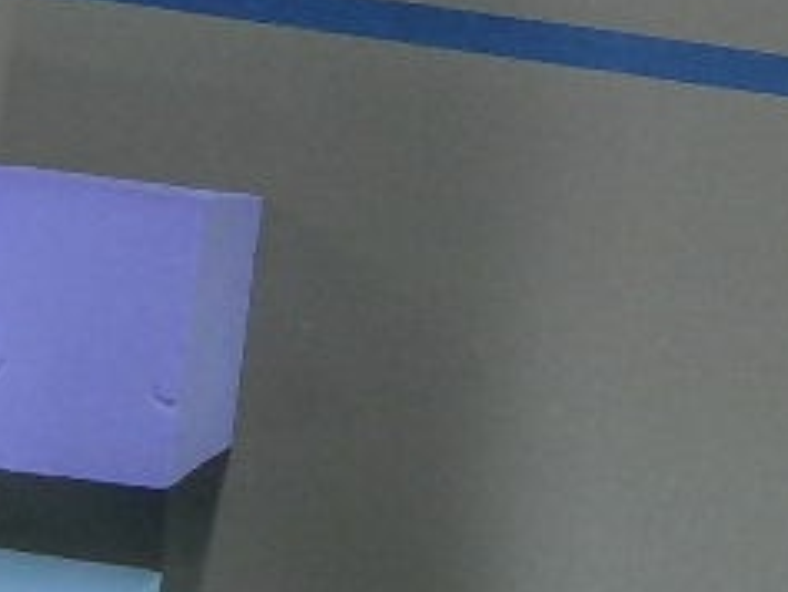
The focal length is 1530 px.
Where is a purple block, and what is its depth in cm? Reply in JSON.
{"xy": [71, 310], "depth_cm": 31.3}
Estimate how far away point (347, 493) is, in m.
0.370
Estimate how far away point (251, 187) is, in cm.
37.3
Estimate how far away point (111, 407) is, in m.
0.312
